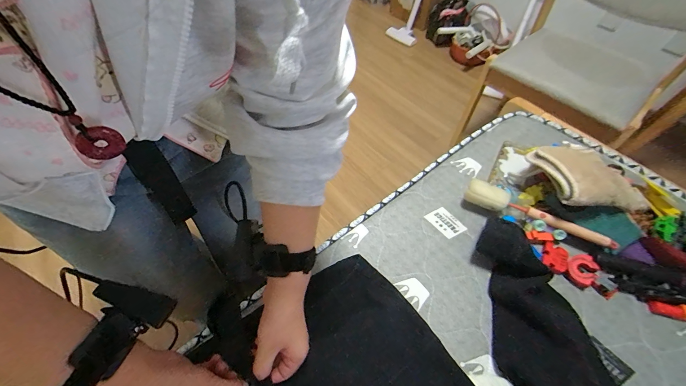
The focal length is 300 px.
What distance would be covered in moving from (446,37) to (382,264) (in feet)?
5.680

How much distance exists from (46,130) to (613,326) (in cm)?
74.0

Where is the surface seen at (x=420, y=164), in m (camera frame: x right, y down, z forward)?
(0.334, -0.121, 1.308)

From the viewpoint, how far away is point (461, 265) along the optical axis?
1.839 ft

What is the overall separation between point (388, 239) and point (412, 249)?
1.95 inches

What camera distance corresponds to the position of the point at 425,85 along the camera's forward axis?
66.85 inches

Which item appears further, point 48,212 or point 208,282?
point 208,282

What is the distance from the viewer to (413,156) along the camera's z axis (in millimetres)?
1342

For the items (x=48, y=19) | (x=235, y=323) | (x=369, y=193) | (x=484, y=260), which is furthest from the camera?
(x=369, y=193)

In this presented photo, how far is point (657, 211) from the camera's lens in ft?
1.900

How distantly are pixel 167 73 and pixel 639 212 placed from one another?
80.7cm

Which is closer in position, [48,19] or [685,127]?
[48,19]

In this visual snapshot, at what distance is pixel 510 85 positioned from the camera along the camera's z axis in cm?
105.3

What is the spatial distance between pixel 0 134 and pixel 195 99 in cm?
10.1

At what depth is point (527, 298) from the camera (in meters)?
0.503

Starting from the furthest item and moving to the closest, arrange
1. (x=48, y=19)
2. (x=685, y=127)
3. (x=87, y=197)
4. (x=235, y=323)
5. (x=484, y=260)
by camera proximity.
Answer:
(x=685, y=127) > (x=484, y=260) > (x=235, y=323) > (x=87, y=197) > (x=48, y=19)

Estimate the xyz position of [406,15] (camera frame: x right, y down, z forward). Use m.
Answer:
(0.412, -1.153, 1.969)

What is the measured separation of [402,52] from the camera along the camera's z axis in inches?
74.78

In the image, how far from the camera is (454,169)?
700 mm

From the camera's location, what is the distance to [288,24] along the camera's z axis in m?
0.140

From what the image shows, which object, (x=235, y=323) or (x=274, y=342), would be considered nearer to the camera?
(x=274, y=342)

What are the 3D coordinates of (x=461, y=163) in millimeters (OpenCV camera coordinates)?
(274, -68, 704)

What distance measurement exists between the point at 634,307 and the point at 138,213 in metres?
0.809
